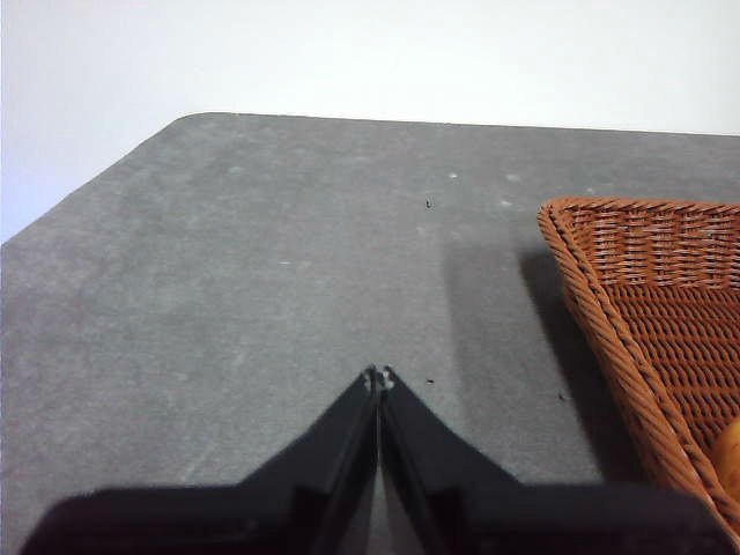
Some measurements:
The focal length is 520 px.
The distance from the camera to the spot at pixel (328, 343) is 32.4 centimetres.
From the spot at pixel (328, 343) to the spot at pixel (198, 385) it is 7.9 centimetres.
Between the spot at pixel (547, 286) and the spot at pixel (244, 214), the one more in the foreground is the spot at pixel (547, 286).
